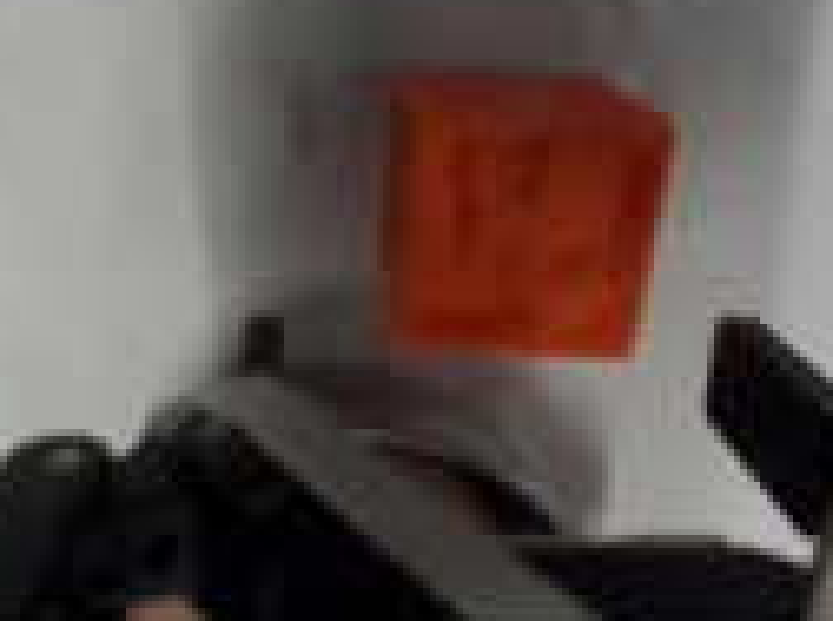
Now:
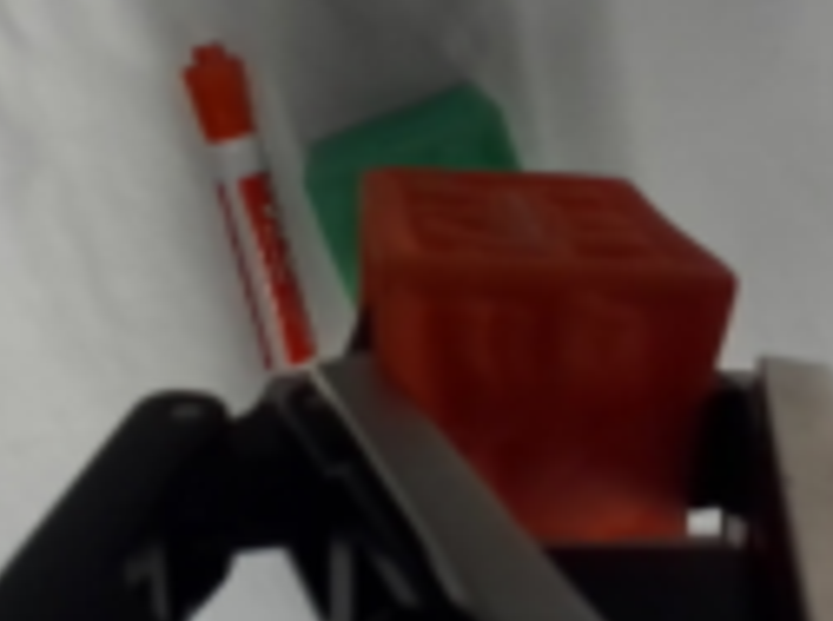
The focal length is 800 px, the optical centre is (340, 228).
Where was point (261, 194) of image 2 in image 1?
out of view
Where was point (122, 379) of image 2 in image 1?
out of view
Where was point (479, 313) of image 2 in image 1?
moved
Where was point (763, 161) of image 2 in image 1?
out of view
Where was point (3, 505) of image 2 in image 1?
out of view
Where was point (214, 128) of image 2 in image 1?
out of view
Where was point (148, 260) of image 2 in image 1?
out of view
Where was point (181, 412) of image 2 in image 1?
on the gripper
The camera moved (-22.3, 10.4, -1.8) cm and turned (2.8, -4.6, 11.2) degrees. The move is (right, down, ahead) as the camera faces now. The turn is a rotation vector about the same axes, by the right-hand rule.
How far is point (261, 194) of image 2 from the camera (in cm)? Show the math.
In image 1: out of view, so can't triangulate
Depth ≈ 24.9 cm
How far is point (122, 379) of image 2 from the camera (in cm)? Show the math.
In image 1: out of view, so can't triangulate
Depth ≈ 27.8 cm
